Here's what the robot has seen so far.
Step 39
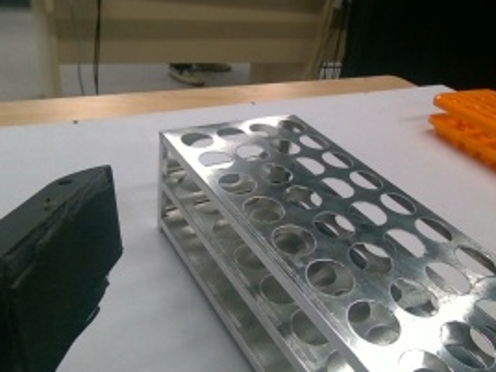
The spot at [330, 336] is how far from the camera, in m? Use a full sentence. In camera coordinates, the spot at [330, 336] has a depth of 0.137 meters.
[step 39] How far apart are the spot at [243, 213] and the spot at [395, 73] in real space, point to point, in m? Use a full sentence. From the spot at [243, 213] to the spot at [395, 73] it is 1.518 meters.
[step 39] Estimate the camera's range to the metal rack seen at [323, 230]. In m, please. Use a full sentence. Seen from the camera, the metal rack seen at [323, 230] lies at a depth of 0.179 meters.
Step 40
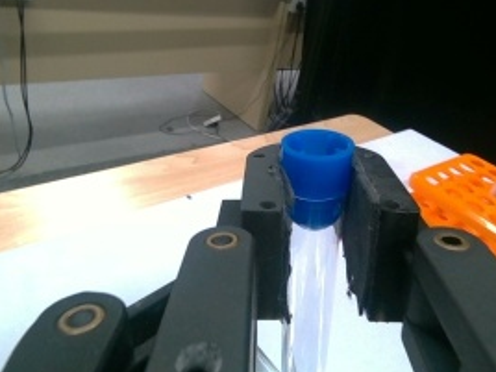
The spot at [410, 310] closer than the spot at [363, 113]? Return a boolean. true
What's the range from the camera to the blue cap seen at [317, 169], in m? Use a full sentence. The depth at the blue cap seen at [317, 169] is 0.095 meters.
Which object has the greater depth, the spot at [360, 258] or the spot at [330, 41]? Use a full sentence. When the spot at [360, 258] and the spot at [330, 41] are compared by camera distance, the farther is the spot at [330, 41].
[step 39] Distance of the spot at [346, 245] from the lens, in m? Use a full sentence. From the lens, the spot at [346, 245] is about 0.172 meters away.
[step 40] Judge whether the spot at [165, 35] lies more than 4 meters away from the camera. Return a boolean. false
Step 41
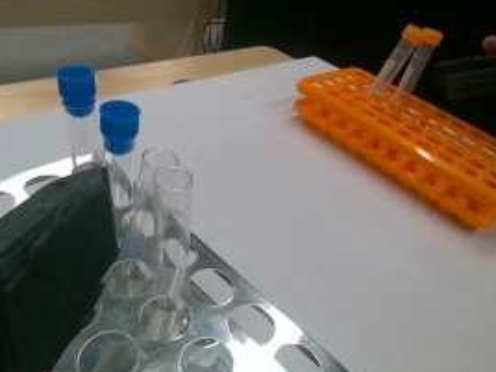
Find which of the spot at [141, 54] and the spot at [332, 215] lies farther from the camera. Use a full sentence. Comparing the spot at [141, 54] with the spot at [332, 215], the object at greater depth is the spot at [141, 54].
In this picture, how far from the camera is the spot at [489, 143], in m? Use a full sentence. Relative to the camera, the spot at [489, 143] sits at a depth of 0.405 meters.
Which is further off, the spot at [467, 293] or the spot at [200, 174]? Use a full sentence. Of the spot at [467, 293] and the spot at [200, 174], the one farther from the camera is the spot at [200, 174].
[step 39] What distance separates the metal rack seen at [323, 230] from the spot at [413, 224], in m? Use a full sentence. Measured point to point, the metal rack seen at [323, 230] and the spot at [413, 224] are 0.050 meters apart.
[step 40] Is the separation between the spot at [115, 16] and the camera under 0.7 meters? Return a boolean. false
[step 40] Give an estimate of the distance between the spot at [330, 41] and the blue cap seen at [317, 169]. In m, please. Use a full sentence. Going straight from the spot at [330, 41] to the blue cap seen at [317, 169] covers 1.400 meters.
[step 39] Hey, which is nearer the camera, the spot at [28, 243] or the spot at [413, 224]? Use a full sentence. Comparing how far the spot at [28, 243] and the spot at [413, 224] are from the camera, the nearer is the spot at [28, 243].
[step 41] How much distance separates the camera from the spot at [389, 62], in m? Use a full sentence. Looking through the camera, the spot at [389, 62] is about 0.413 meters away.
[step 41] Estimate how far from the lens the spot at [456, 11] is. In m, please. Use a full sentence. The camera is separated from the spot at [456, 11] by 0.994 meters.
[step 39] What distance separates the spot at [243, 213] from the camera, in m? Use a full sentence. The z-distance from the camera to the spot at [243, 213] is 0.181 meters.
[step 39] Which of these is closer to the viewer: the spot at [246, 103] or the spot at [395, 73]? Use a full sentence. Looking at the spot at [246, 103] and the spot at [395, 73], what sits nearer the lens is the spot at [246, 103].
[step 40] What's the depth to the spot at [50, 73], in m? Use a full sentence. The distance from the camera to the spot at [50, 73] is 1.363 meters.
